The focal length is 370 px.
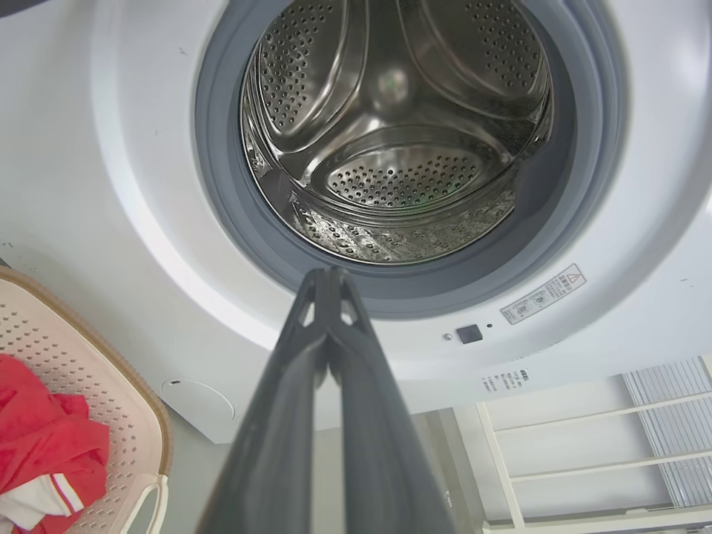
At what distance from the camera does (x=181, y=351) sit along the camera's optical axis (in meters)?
0.460

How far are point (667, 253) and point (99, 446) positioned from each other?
56.9 cm

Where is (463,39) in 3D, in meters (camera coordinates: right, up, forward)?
(0.170, 0.360, 0.575)

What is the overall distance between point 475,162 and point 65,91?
0.651 m

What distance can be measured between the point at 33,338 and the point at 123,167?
216 mm

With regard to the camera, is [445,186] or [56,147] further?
[445,186]

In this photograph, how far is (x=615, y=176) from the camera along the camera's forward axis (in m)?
0.299

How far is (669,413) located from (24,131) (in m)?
2.402

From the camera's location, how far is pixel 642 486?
73.72 inches

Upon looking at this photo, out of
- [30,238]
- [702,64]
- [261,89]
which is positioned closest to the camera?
[702,64]

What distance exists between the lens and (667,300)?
340 mm

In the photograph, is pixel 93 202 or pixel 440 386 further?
pixel 440 386

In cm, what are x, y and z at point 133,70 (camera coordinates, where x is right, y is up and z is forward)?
(-18.5, 16.4, 28.5)

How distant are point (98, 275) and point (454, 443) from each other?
6.310 ft

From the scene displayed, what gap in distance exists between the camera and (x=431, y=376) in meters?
0.434

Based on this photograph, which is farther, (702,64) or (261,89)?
(261,89)

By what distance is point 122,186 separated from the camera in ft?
1.099

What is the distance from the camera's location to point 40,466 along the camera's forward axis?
32.0 cm

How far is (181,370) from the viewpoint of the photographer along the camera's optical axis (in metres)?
0.486

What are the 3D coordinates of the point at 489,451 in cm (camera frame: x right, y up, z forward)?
(72.7, -101.2, 206.2)

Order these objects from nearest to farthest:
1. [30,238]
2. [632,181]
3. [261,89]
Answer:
[632,181]
[30,238]
[261,89]

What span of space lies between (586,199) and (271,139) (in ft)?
1.882

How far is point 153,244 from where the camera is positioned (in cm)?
37.0
